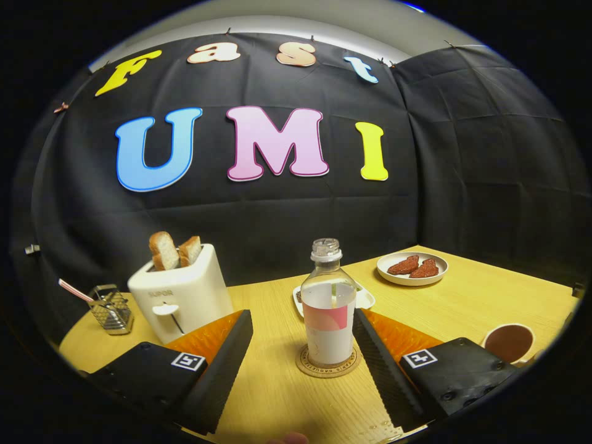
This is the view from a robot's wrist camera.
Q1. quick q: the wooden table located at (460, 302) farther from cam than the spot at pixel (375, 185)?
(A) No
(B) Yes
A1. (A) No

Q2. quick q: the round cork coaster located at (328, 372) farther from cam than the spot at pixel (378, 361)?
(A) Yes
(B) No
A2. (A) Yes

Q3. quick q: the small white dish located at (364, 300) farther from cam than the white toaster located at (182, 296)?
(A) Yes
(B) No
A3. (A) Yes

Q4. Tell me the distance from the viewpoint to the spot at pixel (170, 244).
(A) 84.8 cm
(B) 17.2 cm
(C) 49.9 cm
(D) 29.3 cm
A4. (D) 29.3 cm

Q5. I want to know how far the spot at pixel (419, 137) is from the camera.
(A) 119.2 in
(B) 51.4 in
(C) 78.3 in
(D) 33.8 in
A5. (D) 33.8 in

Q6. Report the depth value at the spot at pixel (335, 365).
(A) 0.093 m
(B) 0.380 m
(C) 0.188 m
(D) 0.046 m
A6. (C) 0.188 m

